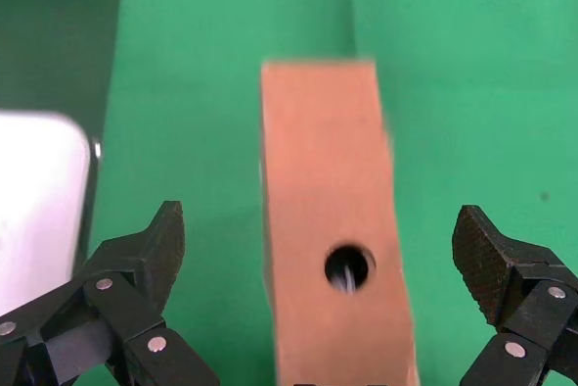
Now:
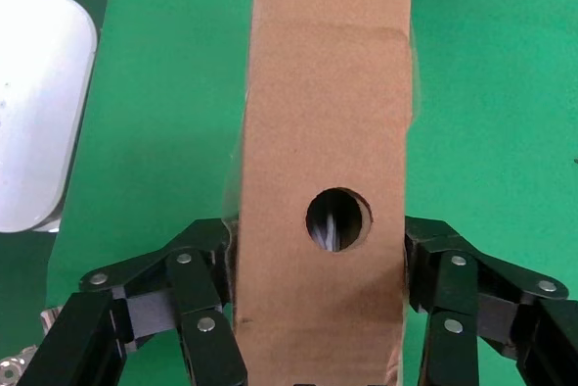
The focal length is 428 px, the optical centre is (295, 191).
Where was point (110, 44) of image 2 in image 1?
[111, 151]
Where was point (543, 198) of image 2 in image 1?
[523, 236]
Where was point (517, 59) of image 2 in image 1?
[472, 117]
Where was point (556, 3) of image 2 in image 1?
[494, 66]
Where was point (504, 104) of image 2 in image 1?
[469, 157]
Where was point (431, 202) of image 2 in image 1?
[422, 255]
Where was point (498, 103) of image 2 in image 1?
[463, 157]
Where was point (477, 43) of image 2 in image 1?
[434, 109]
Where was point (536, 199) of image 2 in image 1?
[517, 238]
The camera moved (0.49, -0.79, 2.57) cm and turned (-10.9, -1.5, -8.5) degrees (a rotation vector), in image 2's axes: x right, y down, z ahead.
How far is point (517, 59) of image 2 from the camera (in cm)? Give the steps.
In image 1: (472, 117)
Lens distortion: small
Without the rotation = (472, 117) rotated by (10.9, 1.5, 8.5) degrees = (510, 58)
Parallax in x = 510 - 517 = -7 px, too small to triangulate
Estimated depth: about 41.0 cm
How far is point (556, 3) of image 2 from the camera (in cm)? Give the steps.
In image 1: (494, 66)
Lens distortion: small
Without the rotation = (494, 66) rotated by (10.9, 1.5, 8.5) degrees = (547, 5)
Parallax in x = 547 - 556 = -9 px, too small to triangulate
Estimated depth: about 41.6 cm
